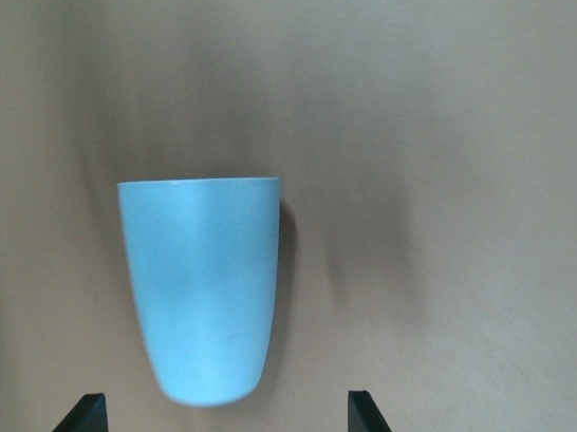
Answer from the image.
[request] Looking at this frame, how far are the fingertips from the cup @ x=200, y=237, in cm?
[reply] 6.6 cm.
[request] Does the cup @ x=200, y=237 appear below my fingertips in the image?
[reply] No.
